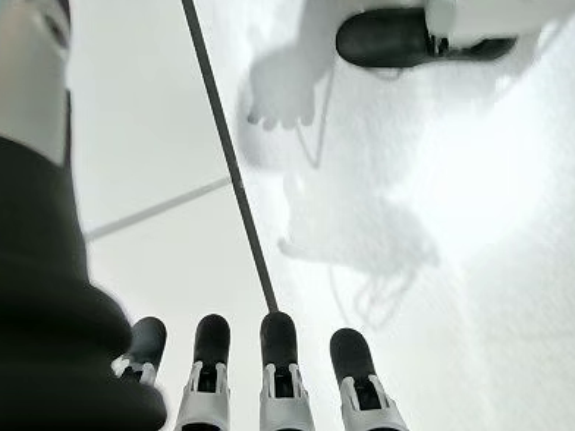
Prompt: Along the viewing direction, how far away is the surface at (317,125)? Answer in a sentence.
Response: The camera is separated from the surface at (317,125) by 597 millimeters.

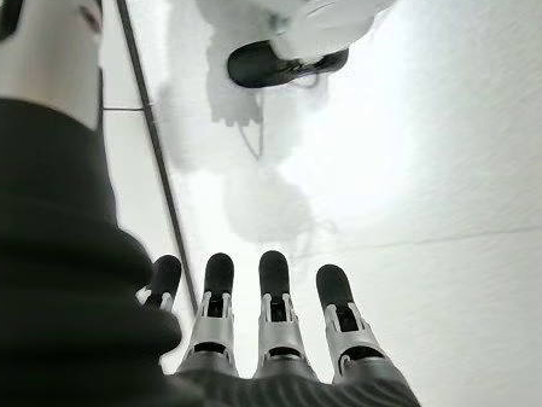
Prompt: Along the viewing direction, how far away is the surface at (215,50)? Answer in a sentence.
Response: The camera is separated from the surface at (215,50) by 591 millimeters.

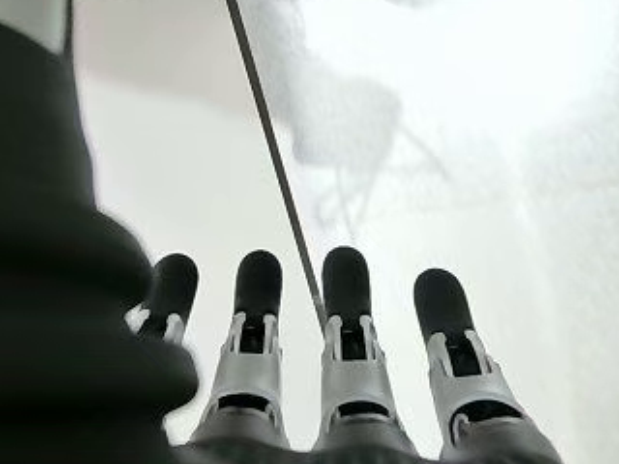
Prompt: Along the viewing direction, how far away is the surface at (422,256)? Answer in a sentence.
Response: The camera is separated from the surface at (422,256) by 662 millimeters.

